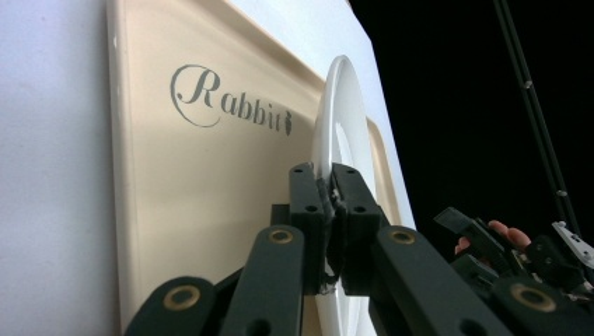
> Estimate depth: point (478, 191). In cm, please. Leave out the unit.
97.6
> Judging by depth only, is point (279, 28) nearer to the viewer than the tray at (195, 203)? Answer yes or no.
no
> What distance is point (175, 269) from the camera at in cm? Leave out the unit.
10.8
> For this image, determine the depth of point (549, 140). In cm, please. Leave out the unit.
87.8
